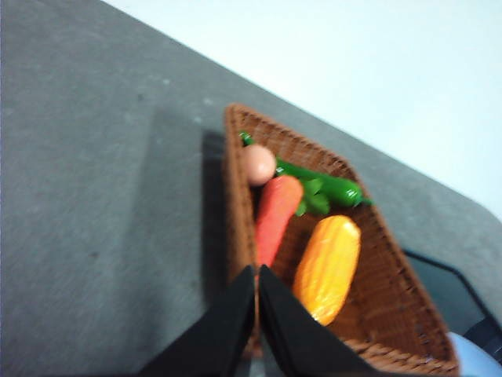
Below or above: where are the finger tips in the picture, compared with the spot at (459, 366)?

above

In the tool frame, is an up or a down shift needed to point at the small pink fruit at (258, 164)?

down

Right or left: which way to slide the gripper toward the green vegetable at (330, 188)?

right

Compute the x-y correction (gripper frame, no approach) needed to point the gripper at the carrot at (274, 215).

1.4cm right, then 6.4cm down

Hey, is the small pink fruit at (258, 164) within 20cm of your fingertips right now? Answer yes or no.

no

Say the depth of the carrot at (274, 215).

32.0cm

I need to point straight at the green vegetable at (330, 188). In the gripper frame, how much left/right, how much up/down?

8.5cm right, then 7.4cm down

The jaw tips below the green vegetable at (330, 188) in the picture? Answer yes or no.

yes

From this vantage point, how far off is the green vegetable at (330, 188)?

41.5cm

